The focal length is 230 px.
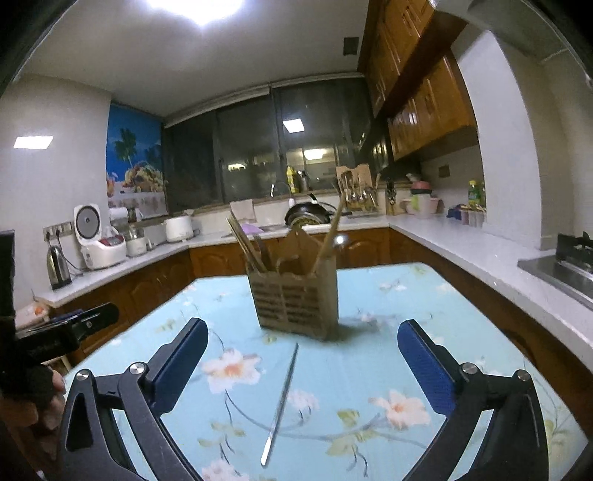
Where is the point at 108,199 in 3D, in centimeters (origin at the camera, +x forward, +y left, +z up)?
(136.2, 161.7, 46.1)

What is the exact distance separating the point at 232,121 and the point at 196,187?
2.599 ft

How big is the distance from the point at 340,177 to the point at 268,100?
1148 mm

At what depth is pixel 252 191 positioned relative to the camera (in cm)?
211.2

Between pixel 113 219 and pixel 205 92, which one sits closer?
pixel 113 219

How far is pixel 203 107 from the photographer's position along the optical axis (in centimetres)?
193.4

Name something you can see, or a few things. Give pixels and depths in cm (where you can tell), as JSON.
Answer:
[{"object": "chopstick", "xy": [284, 396], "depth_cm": 24.6}, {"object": "stove", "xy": [571, 259]}]

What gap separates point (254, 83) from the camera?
5.793ft

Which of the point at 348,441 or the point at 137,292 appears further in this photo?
the point at 137,292

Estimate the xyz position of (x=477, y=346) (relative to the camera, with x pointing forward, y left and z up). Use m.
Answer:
(0.248, -0.268, -0.140)

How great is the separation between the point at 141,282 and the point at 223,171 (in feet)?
4.771

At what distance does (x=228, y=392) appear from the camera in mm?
256

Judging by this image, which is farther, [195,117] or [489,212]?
[195,117]

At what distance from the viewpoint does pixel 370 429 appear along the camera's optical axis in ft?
0.584

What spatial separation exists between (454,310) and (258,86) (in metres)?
2.429

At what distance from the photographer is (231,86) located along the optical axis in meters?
1.733

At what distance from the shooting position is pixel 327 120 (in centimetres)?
187.9

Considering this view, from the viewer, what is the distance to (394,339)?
0.327 meters
